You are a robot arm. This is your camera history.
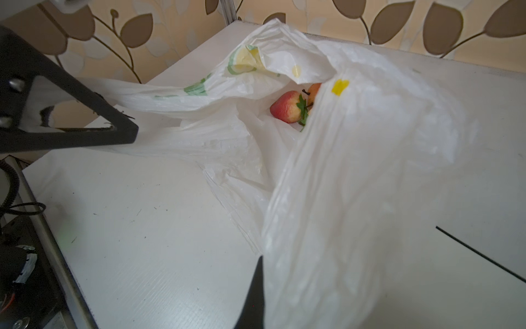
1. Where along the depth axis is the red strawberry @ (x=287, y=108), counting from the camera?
12.4 inches.
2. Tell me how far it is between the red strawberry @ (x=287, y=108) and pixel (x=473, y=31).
16.7 inches.
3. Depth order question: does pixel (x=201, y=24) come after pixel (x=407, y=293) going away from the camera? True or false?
True.
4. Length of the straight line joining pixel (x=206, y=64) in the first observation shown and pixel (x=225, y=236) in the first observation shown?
17.9 inches.
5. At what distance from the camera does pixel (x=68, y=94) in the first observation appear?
5.6 inches.
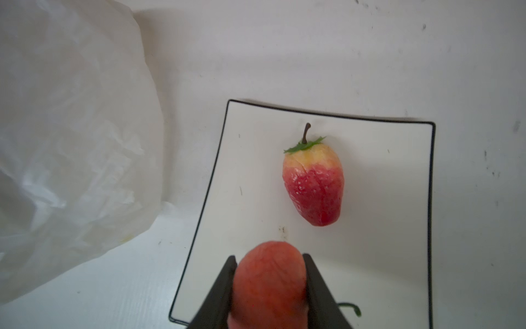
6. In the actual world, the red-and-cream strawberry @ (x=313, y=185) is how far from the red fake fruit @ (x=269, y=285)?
3.8 inches.
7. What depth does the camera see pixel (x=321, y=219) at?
6.5 inches.
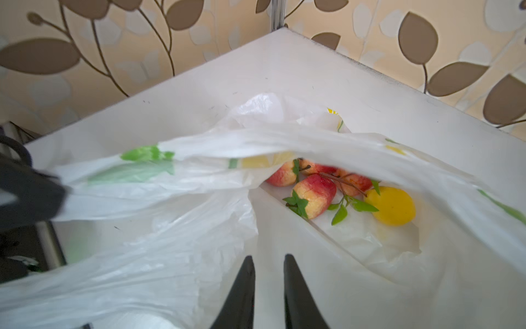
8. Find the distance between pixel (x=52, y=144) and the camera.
12.7 inches.
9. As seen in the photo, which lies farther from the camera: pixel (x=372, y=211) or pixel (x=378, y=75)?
Pixel (x=378, y=75).
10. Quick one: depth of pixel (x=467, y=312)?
8.5 inches.
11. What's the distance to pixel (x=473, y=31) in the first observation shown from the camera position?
14.7 inches.
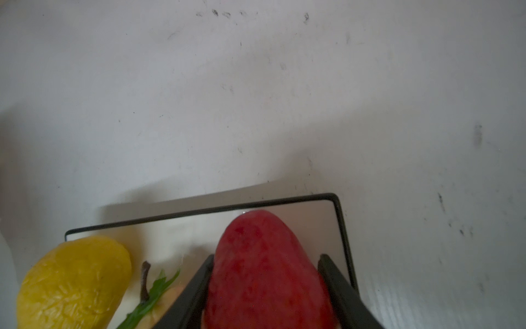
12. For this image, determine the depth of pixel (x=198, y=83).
6.5 inches.
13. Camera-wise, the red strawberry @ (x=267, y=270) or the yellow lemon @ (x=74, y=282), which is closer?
The red strawberry.
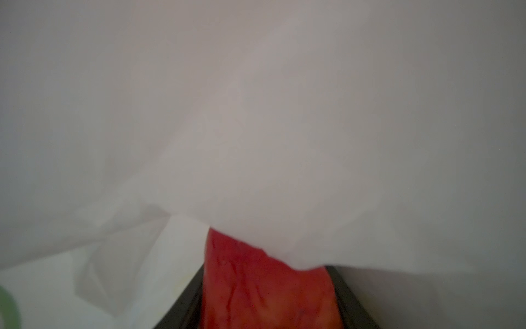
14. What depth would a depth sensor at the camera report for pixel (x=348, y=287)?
2.5 inches.
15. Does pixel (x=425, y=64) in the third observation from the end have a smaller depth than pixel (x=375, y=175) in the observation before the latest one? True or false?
False.
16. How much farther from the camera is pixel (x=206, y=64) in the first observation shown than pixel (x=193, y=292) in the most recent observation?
18.1 inches.
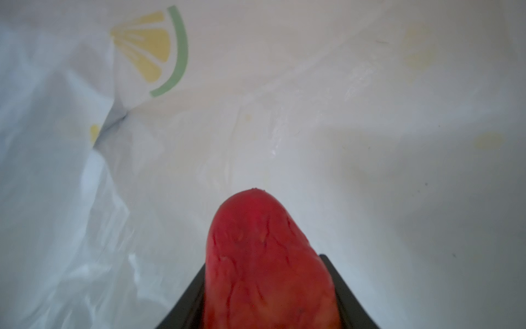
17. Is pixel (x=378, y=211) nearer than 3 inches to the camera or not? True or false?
False.
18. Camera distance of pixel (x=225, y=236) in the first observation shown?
10.1 inches.
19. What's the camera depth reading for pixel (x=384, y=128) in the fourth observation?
4.9 inches.
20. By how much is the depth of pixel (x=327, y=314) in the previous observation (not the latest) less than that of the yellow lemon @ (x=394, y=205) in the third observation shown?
7.7 inches.
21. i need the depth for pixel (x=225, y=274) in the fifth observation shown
2.4 inches.
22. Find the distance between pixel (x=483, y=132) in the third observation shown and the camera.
15.7 inches.
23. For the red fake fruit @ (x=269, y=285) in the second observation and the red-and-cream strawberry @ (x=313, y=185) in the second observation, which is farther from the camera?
The red-and-cream strawberry.
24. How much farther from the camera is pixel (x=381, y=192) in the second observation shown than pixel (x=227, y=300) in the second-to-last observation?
5.1 inches.
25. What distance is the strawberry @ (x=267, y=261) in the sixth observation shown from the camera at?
2.5 inches.
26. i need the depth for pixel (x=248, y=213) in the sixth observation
3.0 inches.
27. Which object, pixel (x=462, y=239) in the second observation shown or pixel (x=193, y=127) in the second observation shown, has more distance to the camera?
Pixel (x=193, y=127) in the second observation shown.
